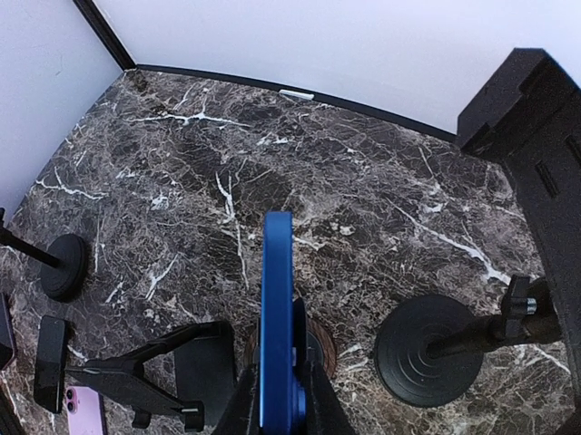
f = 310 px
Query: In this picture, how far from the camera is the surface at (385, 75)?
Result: Looks like 369 mm.
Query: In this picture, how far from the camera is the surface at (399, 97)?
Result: Looks like 386 mm.
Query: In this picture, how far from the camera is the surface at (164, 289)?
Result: Looks like 358 mm.
